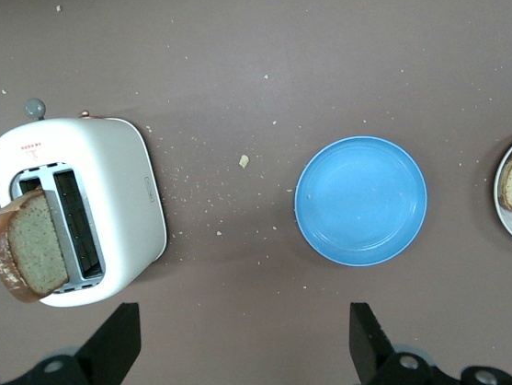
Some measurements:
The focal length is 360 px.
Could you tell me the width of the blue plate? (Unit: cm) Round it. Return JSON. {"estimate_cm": 20}
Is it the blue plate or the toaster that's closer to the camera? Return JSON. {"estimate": "toaster"}
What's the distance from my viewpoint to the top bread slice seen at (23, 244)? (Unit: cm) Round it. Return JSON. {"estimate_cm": 36}
